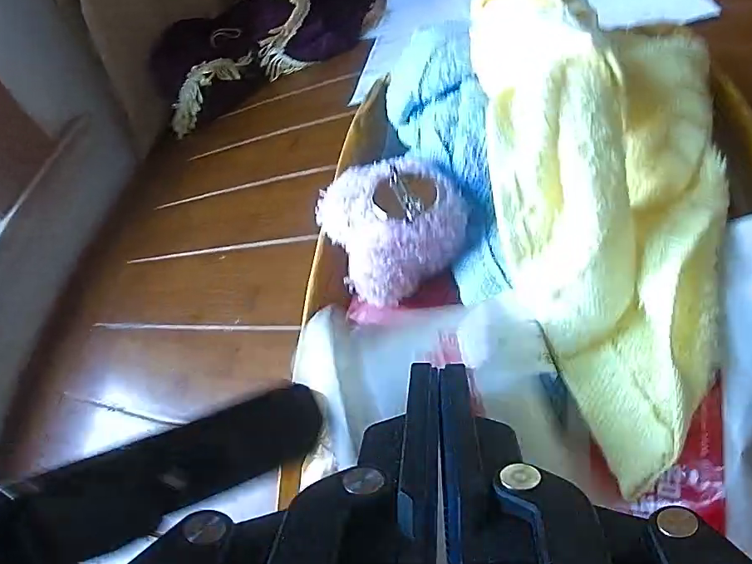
Which is closer: the pink fluffy pouch at x=395, y=215, the yellow towel at x=607, y=170?
Answer: The yellow towel.
Would a ruler show the pink fluffy pouch at x=395, y=215 as wider than 20 millimetres?
Answer: Yep.
If I'm looking through this camera, how far away is the dark purple fringed cloth at x=302, y=12?
Answer: 463 millimetres.
